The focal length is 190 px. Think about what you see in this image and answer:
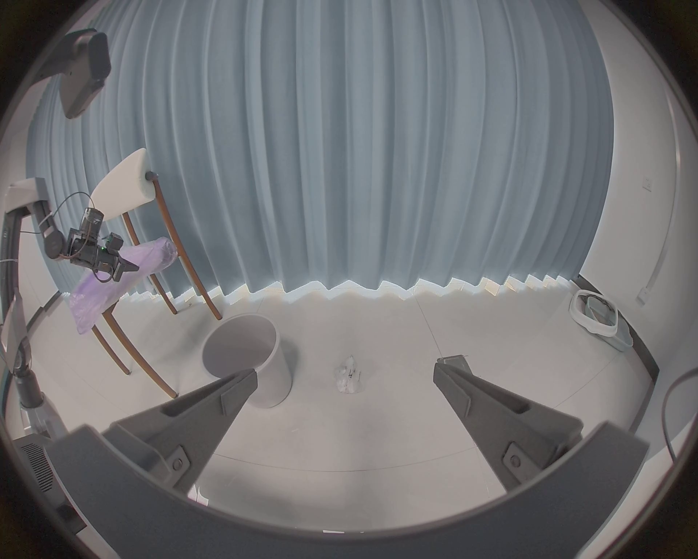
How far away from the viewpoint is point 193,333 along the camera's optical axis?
0.694 meters

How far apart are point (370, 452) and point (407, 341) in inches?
15.95

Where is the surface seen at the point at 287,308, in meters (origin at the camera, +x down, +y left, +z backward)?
(0.131, 0.279, -0.844)

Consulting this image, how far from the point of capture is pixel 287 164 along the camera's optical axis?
621 millimetres

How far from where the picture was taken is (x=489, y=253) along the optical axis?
769 mm

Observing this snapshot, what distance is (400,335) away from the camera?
704mm

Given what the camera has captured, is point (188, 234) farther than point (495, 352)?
Yes

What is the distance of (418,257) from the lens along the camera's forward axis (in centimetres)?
82.9

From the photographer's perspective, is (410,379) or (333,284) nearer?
(410,379)

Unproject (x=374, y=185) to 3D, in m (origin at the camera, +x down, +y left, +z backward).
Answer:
(-0.344, -0.098, -0.637)

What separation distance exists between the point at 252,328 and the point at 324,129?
0.684m

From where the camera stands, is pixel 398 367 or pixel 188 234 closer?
pixel 398 367

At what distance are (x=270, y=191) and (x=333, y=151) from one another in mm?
272

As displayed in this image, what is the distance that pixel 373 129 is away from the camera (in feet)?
1.713

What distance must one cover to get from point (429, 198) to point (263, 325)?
75.2 cm

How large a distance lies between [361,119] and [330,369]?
869 mm

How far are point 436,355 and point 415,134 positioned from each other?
0.797m

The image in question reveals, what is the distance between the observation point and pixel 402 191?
2.243 feet

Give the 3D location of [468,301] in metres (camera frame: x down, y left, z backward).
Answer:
(0.106, -0.609, -0.838)

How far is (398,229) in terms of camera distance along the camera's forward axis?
77.0 centimetres

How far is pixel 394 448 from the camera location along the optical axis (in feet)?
1.256
